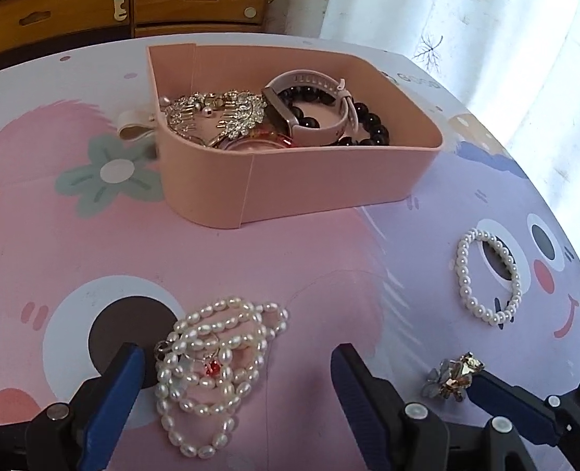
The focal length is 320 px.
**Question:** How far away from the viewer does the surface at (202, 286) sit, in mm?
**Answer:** About 140 millimeters.

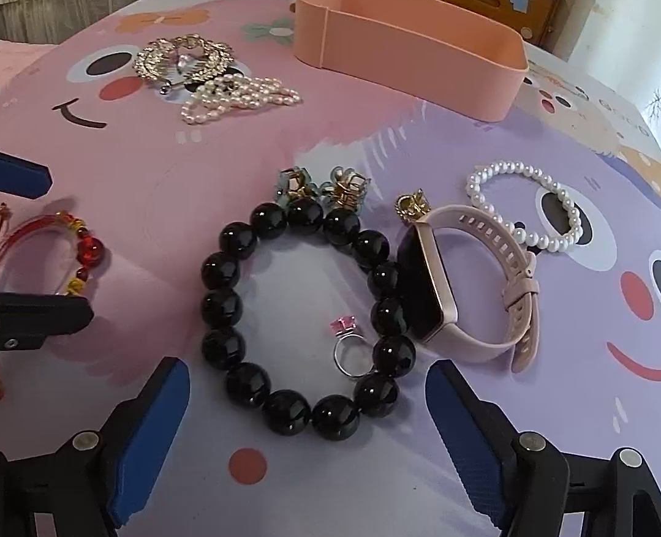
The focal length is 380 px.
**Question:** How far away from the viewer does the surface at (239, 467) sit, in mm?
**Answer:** About 109 millimeters.

